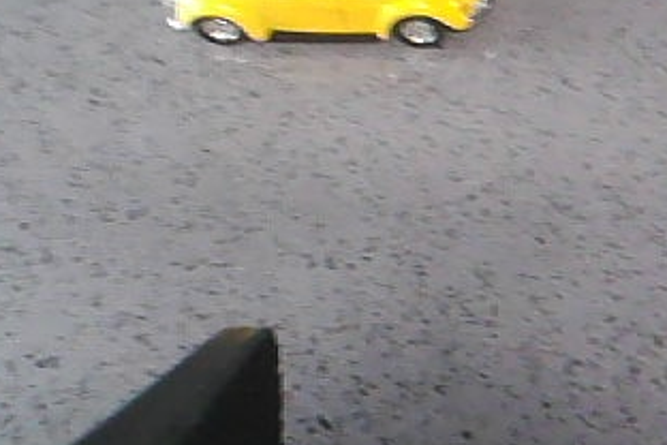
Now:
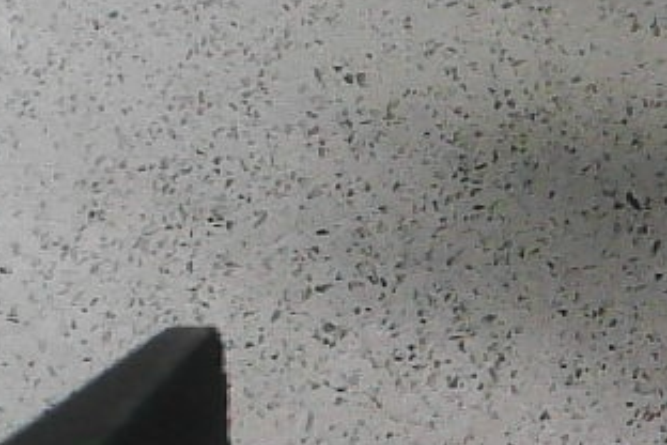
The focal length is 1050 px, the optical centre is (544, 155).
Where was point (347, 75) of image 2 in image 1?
[35, 361]
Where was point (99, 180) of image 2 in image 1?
out of view
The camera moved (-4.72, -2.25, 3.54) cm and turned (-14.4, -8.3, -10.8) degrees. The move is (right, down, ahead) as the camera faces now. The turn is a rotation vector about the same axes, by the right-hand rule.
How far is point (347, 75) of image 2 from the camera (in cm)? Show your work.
In image 1: (35, 361)
Lens distortion: small
Corrected for the turn = (35, 361) rotated by (14.4, 8.3, 10.8) degrees = (211, 13)
Shift in x = 211 - 347 = -136 px
Pixels from centre = 211 - 544 = -333 px
Depth = (focal length * move right - pixels from centre * move ahead) / shift = (1050 * (-4.72) - (-333) * 3.54) / (-136) = (-4956 - (-1178.82)) / (-136) = -3777.18 / (-136) = 27.8 cm
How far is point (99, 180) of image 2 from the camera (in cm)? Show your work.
In image 1: out of view, so can't triangulate
Depth: about 28.1 cm
